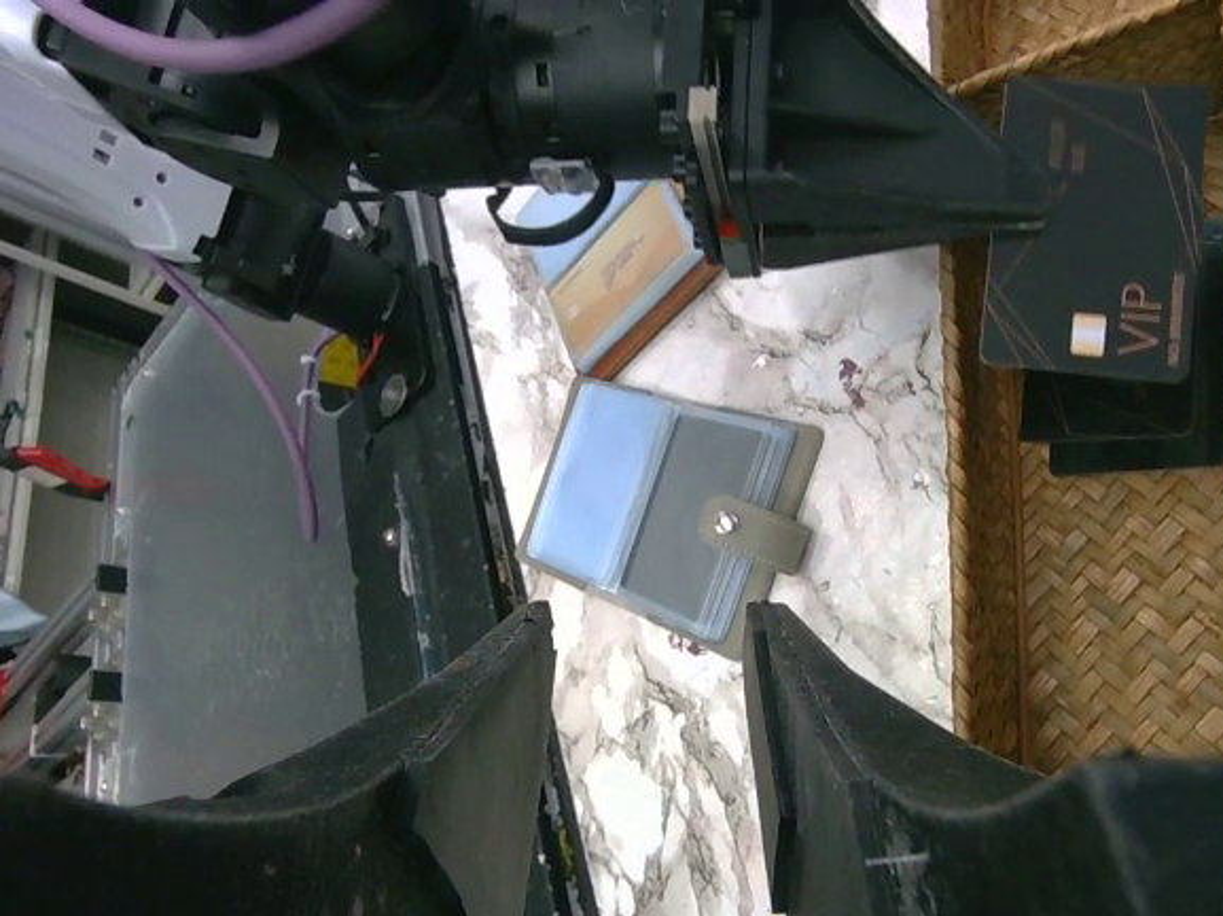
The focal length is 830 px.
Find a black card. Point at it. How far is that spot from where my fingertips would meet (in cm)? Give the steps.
Where the fingertips would meet: at (652, 624), depth ≈ 14.9 cm
Black card: at (1092, 223), depth ≈ 22.5 cm
Ahead = object depth − fingertip depth = 22.5 − 14.9 = 7.6 cm
Right of the fingertips ≈ 11.7 cm
Down from the fingertips ≈ -9.9 cm
Distance = √(ahead² + right² + down²) = √(7.6² + 11.7² + (-9.9)²) = 17.1 cm
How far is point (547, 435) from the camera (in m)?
0.47
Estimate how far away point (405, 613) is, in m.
0.51
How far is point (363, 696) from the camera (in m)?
0.52
